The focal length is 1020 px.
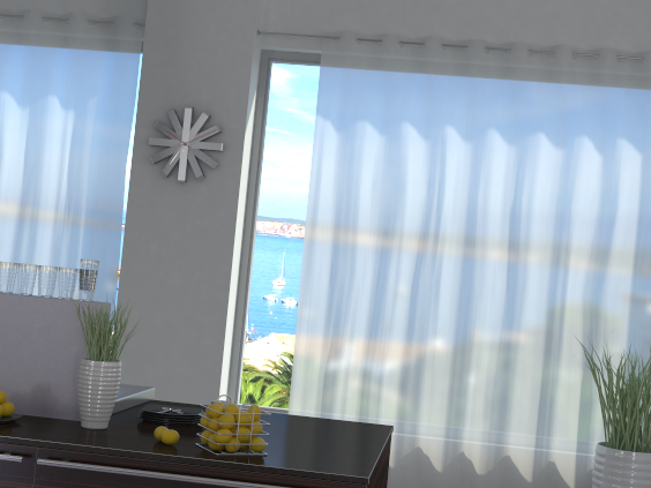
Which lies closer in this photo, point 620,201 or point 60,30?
point 620,201

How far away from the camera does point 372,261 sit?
6.67 meters

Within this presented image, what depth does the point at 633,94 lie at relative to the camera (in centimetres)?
656

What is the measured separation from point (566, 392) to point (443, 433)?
32.4 inches

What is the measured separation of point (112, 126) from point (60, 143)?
38 cm

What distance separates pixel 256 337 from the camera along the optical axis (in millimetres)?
6983

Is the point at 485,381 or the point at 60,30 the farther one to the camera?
the point at 60,30

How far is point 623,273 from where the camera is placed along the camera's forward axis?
6489 mm

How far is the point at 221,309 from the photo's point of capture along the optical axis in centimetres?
674

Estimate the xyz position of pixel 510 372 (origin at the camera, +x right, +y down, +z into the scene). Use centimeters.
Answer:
(120, 83, 659)

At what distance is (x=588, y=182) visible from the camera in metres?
6.55

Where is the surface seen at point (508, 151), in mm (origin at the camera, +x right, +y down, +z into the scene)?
(1184, -597, 6591)

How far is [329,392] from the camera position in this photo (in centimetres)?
670

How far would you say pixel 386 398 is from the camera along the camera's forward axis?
21.9 feet

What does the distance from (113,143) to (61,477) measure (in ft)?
12.7

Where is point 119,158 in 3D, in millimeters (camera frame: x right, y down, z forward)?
(-1388, -576, 6941)

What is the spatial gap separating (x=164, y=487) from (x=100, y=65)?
4.35m

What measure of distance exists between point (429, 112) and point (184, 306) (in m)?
2.06

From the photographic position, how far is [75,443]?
3384mm

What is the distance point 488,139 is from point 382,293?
1228mm

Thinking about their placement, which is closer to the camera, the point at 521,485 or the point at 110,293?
the point at 521,485
